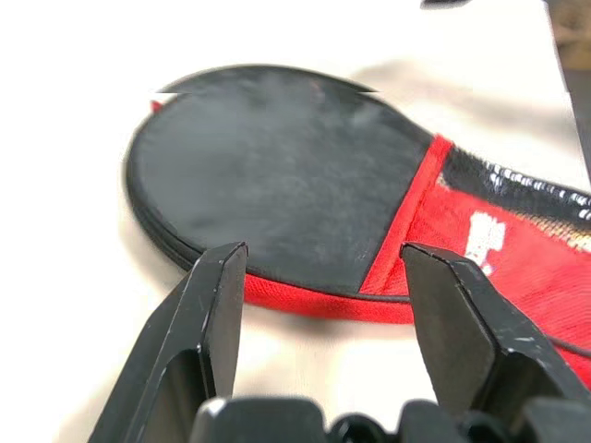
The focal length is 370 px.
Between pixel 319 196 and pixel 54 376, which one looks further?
pixel 319 196

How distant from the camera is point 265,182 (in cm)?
18.5

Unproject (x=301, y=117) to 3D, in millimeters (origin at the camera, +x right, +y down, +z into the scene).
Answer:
(4, -65, 223)

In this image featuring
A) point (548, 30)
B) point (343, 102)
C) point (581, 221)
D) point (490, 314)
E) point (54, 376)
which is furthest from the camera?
point (548, 30)

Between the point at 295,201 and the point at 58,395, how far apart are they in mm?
120

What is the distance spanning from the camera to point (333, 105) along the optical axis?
232 millimetres

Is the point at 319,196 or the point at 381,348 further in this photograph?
the point at 319,196

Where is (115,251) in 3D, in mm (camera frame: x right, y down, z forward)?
(-78, 12, 158)

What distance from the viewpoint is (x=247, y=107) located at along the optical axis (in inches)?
8.76

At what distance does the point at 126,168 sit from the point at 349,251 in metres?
0.121

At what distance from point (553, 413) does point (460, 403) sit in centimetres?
1.9

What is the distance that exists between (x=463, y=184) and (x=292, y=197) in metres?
0.093

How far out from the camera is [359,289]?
0.477ft

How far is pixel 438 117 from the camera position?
0.281m

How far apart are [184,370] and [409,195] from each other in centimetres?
15.3

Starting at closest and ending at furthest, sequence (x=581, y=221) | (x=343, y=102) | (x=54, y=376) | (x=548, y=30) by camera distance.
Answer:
1. (x=54, y=376)
2. (x=581, y=221)
3. (x=343, y=102)
4. (x=548, y=30)

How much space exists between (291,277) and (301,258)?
12 millimetres

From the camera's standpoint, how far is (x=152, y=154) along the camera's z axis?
18.6 cm

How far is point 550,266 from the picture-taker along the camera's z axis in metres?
0.155

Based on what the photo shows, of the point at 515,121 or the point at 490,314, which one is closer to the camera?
the point at 490,314

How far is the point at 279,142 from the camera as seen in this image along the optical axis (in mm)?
206

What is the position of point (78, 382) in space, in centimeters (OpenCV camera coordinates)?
(-7.3, 5.4, 12.1)

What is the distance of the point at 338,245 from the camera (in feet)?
0.535
